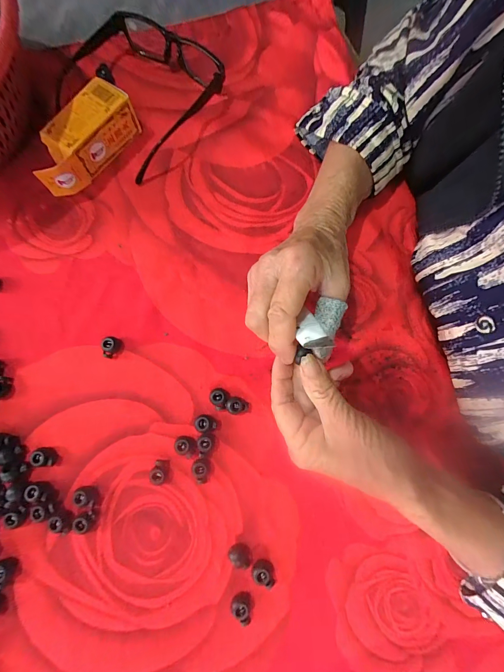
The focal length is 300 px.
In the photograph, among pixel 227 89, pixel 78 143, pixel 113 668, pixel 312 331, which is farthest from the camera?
pixel 227 89

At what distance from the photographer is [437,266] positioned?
24.4 cm

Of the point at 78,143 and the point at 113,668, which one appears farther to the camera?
the point at 78,143

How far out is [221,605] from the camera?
24.1 centimetres

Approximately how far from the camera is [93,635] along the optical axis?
23.4 centimetres

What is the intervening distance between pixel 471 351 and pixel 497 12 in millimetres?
208

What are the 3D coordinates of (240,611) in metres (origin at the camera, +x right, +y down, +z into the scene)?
(-0.008, 0.212, 0.232)

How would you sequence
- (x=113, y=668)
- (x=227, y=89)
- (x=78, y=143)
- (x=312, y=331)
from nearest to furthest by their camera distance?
(x=312, y=331) → (x=113, y=668) → (x=78, y=143) → (x=227, y=89)

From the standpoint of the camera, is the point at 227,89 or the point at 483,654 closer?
the point at 483,654

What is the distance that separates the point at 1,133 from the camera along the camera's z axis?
264mm

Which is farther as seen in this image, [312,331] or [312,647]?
[312,647]

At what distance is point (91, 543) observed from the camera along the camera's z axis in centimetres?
24.8

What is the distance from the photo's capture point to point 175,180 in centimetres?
31.1

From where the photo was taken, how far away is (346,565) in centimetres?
25.0

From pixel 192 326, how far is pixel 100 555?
0.20 meters

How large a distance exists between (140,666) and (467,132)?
44.8 centimetres

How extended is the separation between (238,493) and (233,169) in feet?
1.02

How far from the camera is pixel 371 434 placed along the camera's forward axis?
20.6cm

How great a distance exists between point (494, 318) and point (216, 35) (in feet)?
1.35

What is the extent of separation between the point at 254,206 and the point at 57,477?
1.007ft

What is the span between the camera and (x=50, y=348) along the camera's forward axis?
10.81 inches

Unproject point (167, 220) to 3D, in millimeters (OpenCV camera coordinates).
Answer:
(-84, -115, 301)

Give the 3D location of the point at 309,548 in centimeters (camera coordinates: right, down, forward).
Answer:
(4.8, 17.8, 25.3)
